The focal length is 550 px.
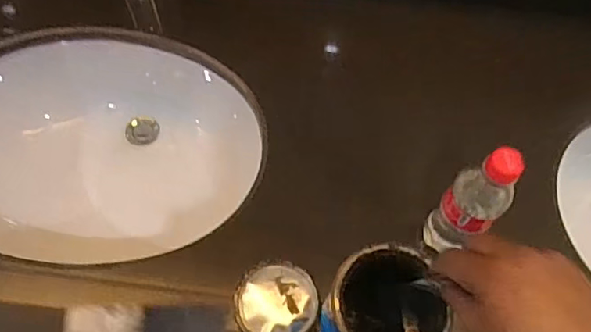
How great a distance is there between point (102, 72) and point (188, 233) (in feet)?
1.045

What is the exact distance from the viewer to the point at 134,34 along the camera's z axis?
732 mm

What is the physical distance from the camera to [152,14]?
2.688 ft

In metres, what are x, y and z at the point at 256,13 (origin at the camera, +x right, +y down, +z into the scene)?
(-0.069, -0.268, 0.956)

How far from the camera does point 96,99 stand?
0.903 m

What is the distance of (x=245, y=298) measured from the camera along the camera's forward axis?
0.595 metres

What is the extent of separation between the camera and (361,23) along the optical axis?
0.967m

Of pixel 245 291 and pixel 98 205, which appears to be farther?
pixel 98 205

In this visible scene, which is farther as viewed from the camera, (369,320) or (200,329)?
(369,320)

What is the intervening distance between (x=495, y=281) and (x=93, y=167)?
2.255 feet

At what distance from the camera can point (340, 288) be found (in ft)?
1.578

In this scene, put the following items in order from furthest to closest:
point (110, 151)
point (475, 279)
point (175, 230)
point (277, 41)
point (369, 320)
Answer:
point (277, 41) → point (110, 151) → point (175, 230) → point (369, 320) → point (475, 279)

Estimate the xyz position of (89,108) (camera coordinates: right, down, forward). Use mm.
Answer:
(-339, -95, 896)

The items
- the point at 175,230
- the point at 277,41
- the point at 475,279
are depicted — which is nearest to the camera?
the point at 475,279

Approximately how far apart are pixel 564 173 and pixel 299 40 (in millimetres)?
511

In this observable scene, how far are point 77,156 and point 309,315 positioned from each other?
18.93 inches

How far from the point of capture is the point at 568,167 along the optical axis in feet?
3.010

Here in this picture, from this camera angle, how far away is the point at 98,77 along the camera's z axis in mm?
900

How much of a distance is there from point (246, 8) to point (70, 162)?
0.390 meters

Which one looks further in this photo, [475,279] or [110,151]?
[110,151]

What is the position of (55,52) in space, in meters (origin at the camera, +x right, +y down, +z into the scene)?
(-0.371, -0.176, 0.844)

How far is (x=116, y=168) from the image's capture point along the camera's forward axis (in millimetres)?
876

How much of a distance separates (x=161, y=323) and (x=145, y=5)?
57.6 cm
